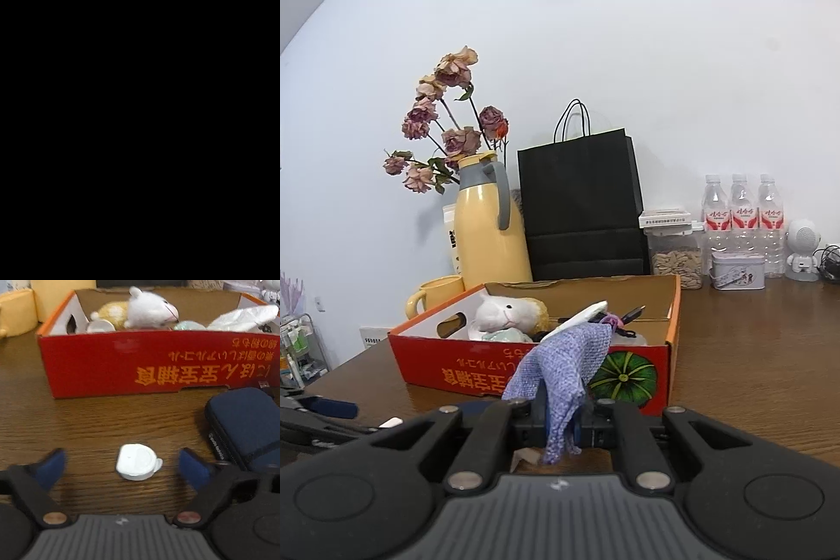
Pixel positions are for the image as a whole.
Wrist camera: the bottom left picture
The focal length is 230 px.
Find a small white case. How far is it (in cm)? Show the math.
Pixel: (137, 461)
Edges: (117, 457), (160, 468)
Size in the image = √((160 − 117)² + (468 − 457)²) = 44 px
Physical size ≈ 3.1 cm
Distance from the camera = focal length × physical size / size in the image = 230 × 3.1 / 44 = 16.2 cm
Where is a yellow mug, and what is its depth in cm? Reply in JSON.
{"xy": [11, 317], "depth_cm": 37.5}
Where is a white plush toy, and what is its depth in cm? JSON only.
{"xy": [149, 308], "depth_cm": 25.0}
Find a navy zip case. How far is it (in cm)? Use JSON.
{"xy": [262, 439], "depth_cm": 13.2}
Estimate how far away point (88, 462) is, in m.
0.168
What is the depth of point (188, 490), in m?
0.145
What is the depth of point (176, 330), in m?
0.188
